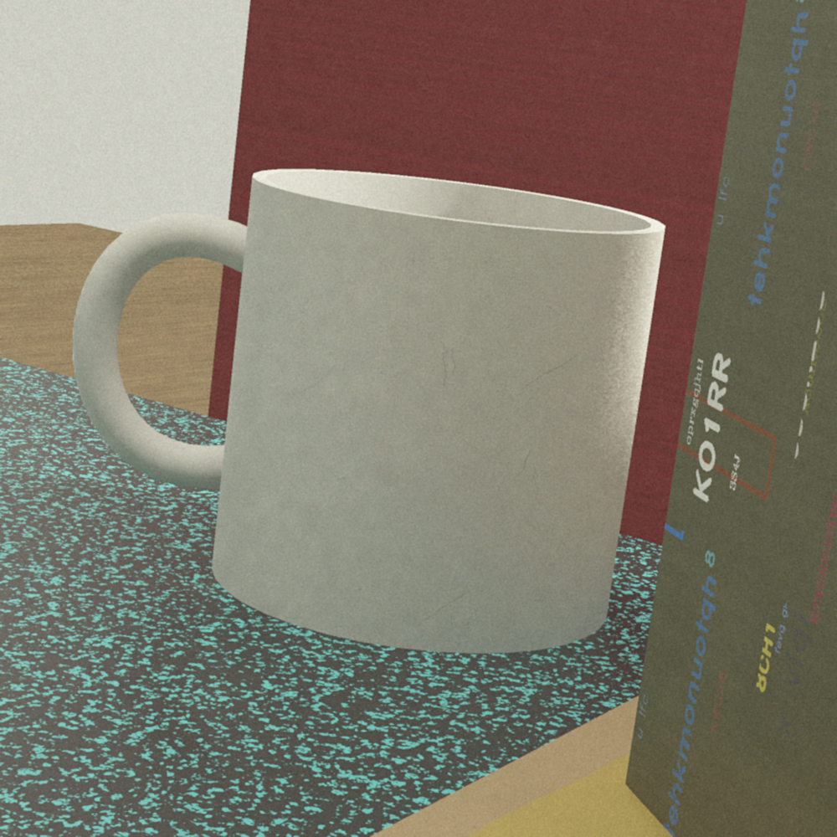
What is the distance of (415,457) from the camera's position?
1.250 feet

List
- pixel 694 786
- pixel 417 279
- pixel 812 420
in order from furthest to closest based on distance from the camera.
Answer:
pixel 417 279 → pixel 694 786 → pixel 812 420

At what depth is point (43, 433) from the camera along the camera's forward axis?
530mm

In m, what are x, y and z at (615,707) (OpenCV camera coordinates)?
(0.039, 0.057, 0.370)

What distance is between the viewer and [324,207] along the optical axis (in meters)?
0.380

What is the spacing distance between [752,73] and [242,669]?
15.2 centimetres

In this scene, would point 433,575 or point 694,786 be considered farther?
point 433,575

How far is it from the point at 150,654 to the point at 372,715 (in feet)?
0.156

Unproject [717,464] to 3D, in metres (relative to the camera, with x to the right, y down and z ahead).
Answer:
(0.047, 0.007, 0.296)

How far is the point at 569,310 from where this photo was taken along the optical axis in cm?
38.1

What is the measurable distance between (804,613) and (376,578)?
135 millimetres

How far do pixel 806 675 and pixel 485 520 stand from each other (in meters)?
0.127

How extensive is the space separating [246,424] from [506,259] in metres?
0.070

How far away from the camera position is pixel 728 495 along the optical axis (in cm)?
29.2

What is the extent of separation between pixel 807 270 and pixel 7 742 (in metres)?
0.153

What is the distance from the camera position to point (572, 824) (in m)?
0.306

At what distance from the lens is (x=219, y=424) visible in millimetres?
569

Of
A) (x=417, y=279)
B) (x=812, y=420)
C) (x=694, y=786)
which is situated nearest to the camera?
(x=812, y=420)

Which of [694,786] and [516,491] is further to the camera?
[516,491]

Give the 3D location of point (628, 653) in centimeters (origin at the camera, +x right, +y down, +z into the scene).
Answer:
(4.5, 5.0, 40.4)

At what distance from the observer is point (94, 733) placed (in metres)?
0.326

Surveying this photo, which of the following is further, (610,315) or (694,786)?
(610,315)

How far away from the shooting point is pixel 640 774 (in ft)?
1.040
